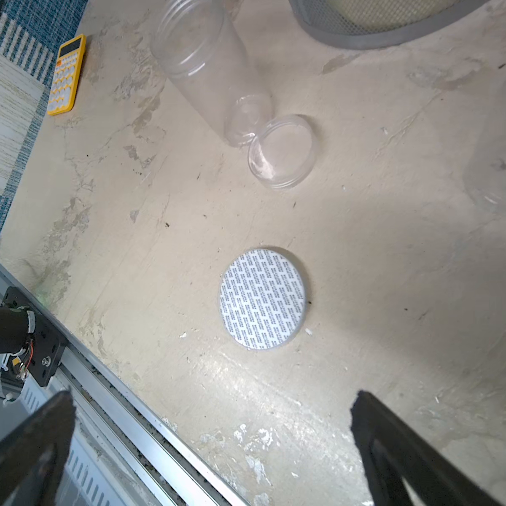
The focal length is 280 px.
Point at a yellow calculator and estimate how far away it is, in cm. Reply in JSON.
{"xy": [71, 51], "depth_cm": 55.2}
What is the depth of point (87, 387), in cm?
36.6
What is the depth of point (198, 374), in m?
0.283
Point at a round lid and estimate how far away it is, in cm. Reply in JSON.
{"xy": [262, 294], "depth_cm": 25.8}
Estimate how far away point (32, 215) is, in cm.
53.3
